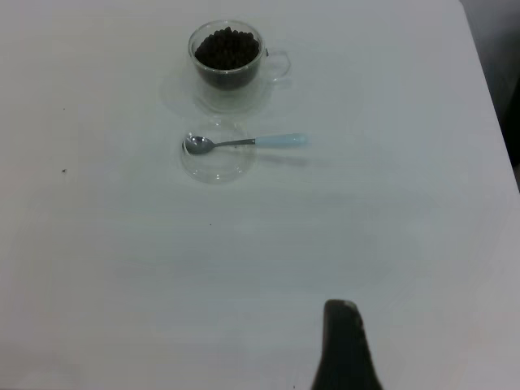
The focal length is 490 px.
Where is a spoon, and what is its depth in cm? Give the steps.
Pixel: (197, 145)
Edges: (184, 144), (306, 142)
Span in pixels = sqrt((306 - 184)^2 + (144 - 142)^2) = 122 px
True span: about 14.5 cm
Depth = focal length * true span / span in pixels = 490 * 14.5 / 122 = 58.2 cm
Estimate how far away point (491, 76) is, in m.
1.012
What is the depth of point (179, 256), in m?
0.512
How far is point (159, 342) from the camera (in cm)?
46.5
